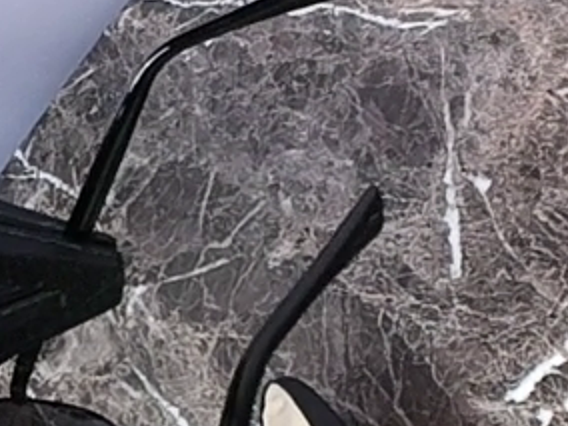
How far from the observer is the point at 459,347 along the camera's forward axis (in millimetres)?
256

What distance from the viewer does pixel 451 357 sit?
10.08 inches

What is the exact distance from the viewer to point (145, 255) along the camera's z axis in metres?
0.379

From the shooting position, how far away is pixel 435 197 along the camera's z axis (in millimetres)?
291

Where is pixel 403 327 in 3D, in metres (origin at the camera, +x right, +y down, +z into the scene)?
(0.049, 0.045, 0.273)

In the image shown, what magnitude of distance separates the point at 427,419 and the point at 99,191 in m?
0.156

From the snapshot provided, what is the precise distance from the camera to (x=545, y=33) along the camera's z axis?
0.292 metres

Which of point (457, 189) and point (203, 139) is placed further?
point (203, 139)

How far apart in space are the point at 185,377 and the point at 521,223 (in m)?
0.173

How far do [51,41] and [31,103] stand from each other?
57 mm

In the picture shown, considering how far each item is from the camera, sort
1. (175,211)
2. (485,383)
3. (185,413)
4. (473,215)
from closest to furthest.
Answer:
(485,383), (473,215), (185,413), (175,211)

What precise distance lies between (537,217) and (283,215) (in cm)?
12.5

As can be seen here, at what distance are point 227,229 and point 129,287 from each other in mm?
70

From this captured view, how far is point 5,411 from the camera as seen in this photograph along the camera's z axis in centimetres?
17.7

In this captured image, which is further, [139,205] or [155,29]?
[155,29]

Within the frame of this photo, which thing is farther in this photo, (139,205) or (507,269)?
(139,205)

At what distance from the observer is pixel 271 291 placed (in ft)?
1.044

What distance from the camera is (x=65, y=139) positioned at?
1.595 ft

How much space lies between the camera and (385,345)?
10.77 inches

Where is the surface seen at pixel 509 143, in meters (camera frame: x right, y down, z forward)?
(0.095, -0.030, 0.280)

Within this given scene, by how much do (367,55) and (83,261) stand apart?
0.747 feet

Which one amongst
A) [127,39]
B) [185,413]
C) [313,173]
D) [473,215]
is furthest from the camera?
[127,39]

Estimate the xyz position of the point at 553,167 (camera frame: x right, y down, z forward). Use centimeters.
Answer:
(10.9, -2.0, 26.5)
